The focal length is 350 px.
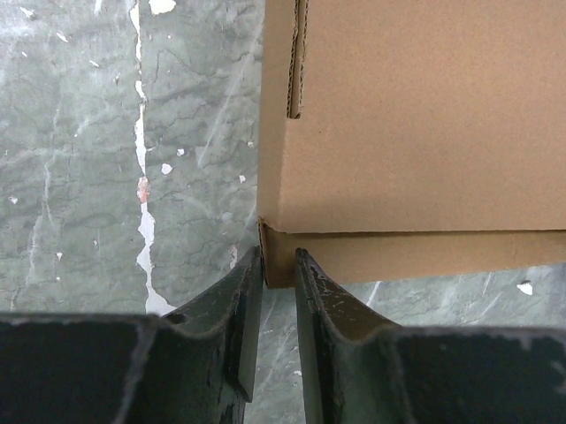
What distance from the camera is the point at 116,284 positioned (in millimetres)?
141

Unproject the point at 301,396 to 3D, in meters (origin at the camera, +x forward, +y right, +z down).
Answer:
(0.181, 0.010, 0.096)

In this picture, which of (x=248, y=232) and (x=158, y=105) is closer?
(x=158, y=105)

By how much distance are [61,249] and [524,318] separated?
26.9 cm

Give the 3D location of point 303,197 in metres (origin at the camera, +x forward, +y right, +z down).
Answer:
(0.134, 0.008, -0.007)

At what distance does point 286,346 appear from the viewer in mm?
172

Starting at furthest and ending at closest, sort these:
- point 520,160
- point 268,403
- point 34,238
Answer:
1. point 268,403
2. point 520,160
3. point 34,238

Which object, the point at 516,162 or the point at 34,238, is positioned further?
the point at 516,162

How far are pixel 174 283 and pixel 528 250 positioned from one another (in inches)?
7.37

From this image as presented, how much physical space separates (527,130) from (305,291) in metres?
0.122

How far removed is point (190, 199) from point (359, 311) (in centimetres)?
8.6

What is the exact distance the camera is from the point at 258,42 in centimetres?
13.9

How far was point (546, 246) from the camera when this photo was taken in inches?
7.53

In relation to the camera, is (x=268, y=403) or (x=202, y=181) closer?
(x=202, y=181)

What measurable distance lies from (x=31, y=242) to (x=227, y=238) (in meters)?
0.074

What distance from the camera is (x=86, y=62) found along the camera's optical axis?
12.2cm

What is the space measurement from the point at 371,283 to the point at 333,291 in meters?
0.086

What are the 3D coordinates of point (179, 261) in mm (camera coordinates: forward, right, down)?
(147, -43, 20)

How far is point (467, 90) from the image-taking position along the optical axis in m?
0.139

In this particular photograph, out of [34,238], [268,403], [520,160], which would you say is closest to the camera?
[34,238]

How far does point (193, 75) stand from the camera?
0.134 metres

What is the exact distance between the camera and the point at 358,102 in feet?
0.425

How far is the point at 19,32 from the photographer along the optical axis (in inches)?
4.51
